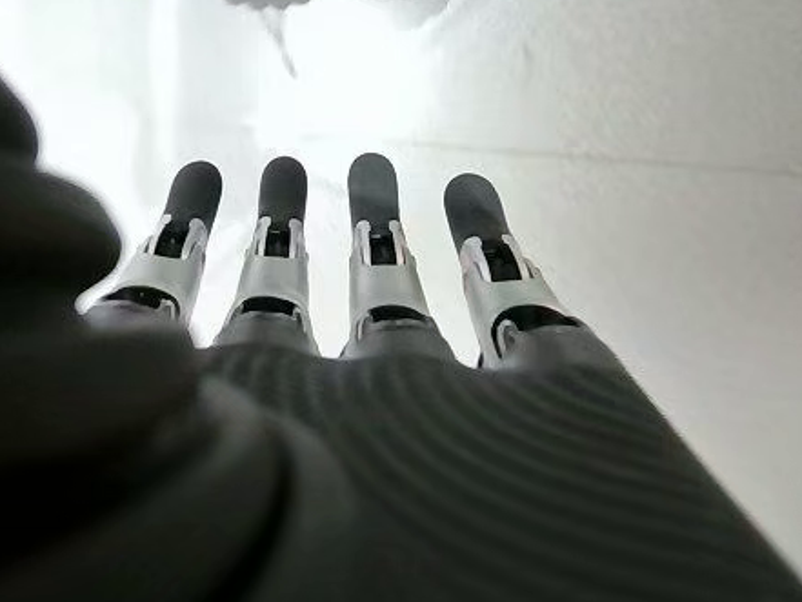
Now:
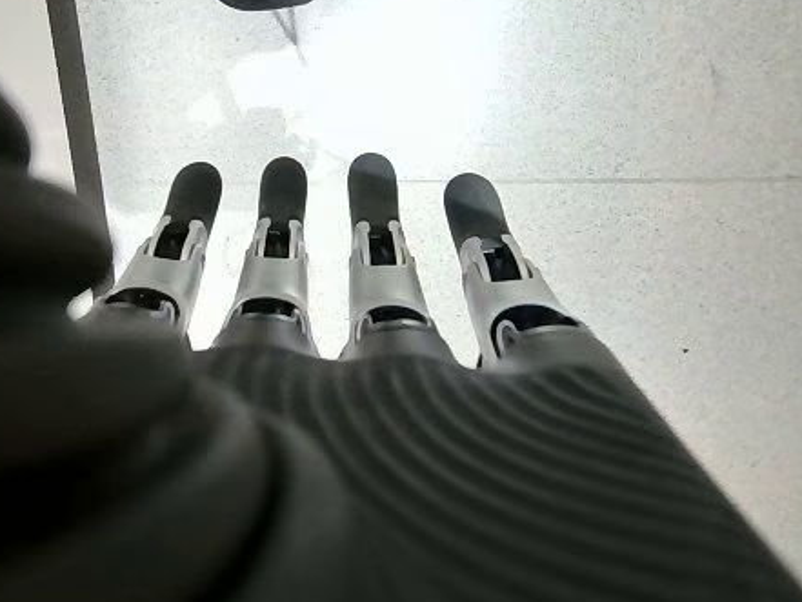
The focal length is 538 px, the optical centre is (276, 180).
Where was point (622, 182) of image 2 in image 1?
[422, 180]
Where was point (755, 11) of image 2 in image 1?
[543, 28]
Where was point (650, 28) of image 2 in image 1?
[448, 35]
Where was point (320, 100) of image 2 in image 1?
[144, 77]
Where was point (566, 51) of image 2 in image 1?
[373, 51]
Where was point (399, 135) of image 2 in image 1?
[219, 118]
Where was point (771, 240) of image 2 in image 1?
[555, 245]
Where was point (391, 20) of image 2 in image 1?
[213, 5]
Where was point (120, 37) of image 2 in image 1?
out of view
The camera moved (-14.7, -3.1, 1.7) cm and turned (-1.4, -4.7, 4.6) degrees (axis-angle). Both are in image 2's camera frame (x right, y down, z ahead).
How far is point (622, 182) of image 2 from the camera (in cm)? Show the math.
Match in image 1: (422, 180)
Lens distortion: small
With the camera's turn undone = (422, 180) rotated by (1.4, 4.7, -4.6) degrees = (470, 153)
Disparity in x = 470 - 622 = -152 px
Pixels from centre = 470 - 276 = 194 px
Depth = (focal length · move right - pixels from centre · move ahead) / disparity = (538 · (-14.7) - 194 · 1.7) / (-152) = (-7908.6 - 329.8) / (-152) = -8238.4 / (-152) = 54.2 cm
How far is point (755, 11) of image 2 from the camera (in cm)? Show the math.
Match in image 1: (543, 28)
Lens distortion: small
With the camera's turn undone = (543, 28) rotated by (1.4, 4.7, -4.6) degrees = (588, -17)
Disparity in x = 588 - 755 = -167 px
Pixels from centre = 588 - 276 = 312 px
Depth = (focal length · move right - pixels from centre · move ahead) / disparity = (538 · (-14.7) - 312 · 1.7) / (-167) = (-7908.6 - 530.4) / (-167) = -8439 / (-167) = 50.5 cm
